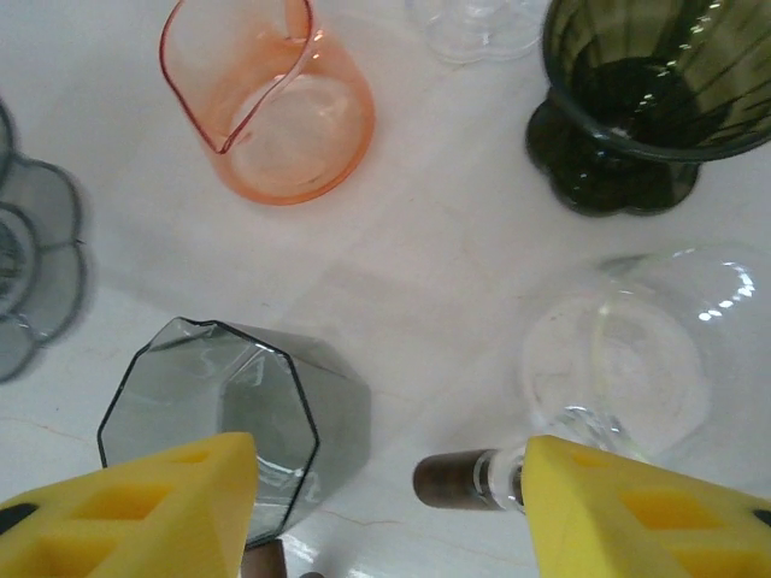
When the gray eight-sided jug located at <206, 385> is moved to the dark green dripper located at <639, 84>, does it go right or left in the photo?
right
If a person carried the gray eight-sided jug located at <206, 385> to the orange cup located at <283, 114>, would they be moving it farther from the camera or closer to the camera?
farther
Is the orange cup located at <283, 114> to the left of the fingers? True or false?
true
